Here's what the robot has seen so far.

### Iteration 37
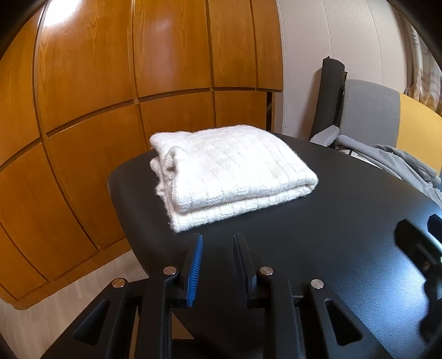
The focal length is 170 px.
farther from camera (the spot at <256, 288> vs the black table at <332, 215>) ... The black table at <332, 215>
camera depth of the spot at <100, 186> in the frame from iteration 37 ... 0.528 m

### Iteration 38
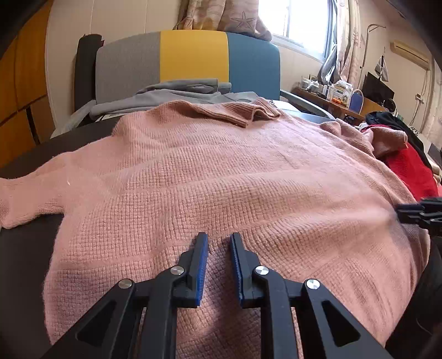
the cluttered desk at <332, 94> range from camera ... 0.994 m

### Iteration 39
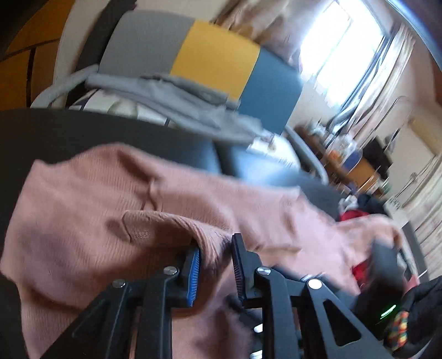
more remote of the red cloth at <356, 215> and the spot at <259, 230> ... The red cloth at <356, 215>
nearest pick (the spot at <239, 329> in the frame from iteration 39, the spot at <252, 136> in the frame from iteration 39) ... The spot at <239, 329> in the frame from iteration 39
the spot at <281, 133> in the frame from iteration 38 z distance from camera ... 0.266 m
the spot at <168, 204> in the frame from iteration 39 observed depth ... 0.168 m
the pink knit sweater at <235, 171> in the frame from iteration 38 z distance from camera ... 0.169 m
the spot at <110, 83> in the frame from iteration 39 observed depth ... 0.456 m
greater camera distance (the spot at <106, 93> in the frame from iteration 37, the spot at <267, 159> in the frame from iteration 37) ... The spot at <106, 93> in the frame from iteration 37
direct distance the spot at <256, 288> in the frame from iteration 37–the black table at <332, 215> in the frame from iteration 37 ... 0.199 m
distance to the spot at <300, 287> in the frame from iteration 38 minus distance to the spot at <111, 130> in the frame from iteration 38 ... -0.216 m
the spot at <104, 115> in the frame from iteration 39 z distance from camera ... 0.260 m
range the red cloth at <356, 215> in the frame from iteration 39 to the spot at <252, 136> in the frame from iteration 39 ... 0.498 m
